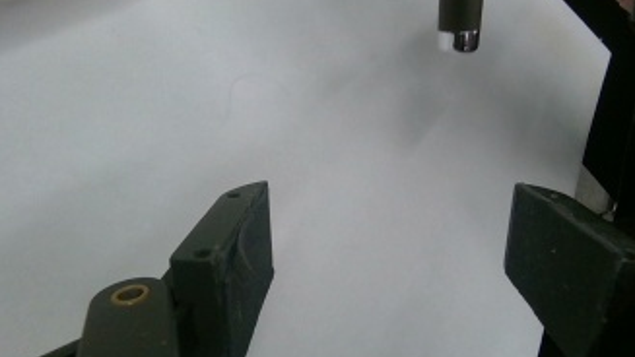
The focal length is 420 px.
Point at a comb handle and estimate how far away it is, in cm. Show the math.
Location: (461, 10)
Opposite edges: (440, 11), (480, 14)
Apparent size = sqrt((480 - 440)**2 + (14 - 11)**2) = 40 px
Physical size ~ 1.7 cm
Depth = focal length * physical size / apparent size = 420 * 1.7 / 40 = 17.9 cm
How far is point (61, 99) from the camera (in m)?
0.152
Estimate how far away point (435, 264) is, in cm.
20.8
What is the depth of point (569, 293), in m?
0.084
